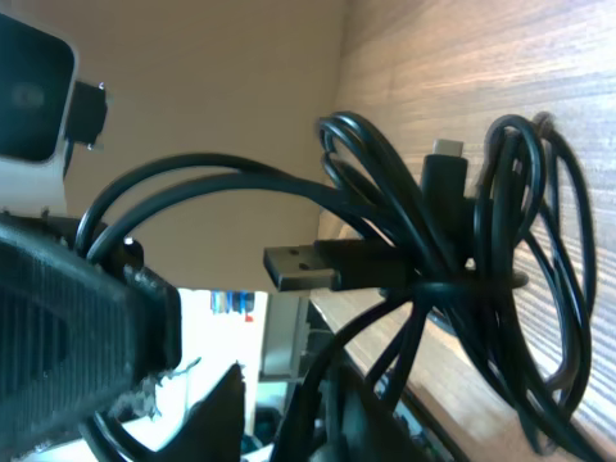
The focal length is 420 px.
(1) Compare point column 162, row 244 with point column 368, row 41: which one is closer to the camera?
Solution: Point column 368, row 41.
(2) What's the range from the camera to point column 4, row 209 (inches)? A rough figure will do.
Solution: 5 in.
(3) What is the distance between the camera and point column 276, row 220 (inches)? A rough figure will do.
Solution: 35 in.
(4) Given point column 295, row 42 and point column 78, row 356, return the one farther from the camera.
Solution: Point column 295, row 42.
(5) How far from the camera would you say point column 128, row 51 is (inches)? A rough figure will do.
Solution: 28 in.
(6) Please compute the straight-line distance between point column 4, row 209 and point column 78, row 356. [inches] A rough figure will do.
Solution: 3 in.
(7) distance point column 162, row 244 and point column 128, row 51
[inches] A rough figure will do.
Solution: 14 in.
